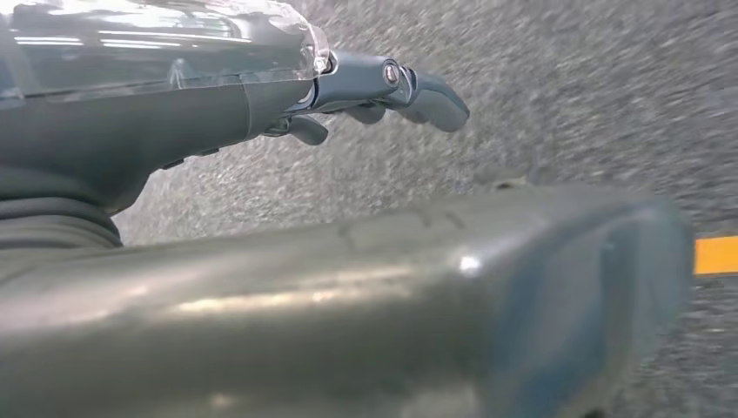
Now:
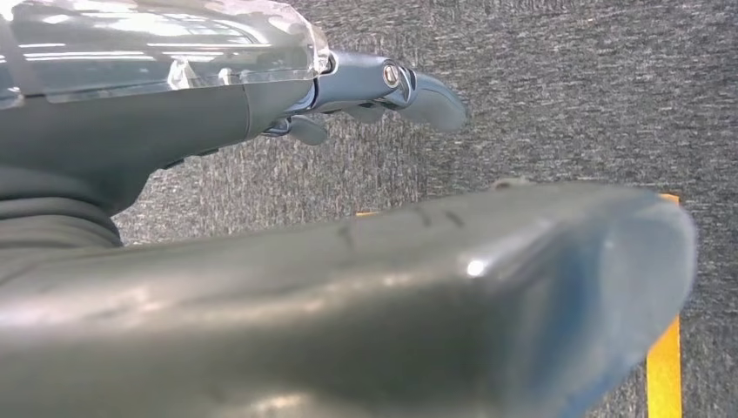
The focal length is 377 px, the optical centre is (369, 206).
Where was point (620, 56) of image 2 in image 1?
out of view
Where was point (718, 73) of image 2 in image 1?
out of view
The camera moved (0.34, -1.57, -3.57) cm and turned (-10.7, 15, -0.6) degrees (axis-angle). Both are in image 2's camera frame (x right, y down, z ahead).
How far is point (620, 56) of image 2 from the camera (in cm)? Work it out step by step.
In image 1: out of view, so can't triangulate
Depth by eye ≈ 27.5 cm
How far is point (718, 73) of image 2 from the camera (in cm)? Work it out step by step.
In image 1: out of view, so can't triangulate
Depth by eye ≈ 26.1 cm
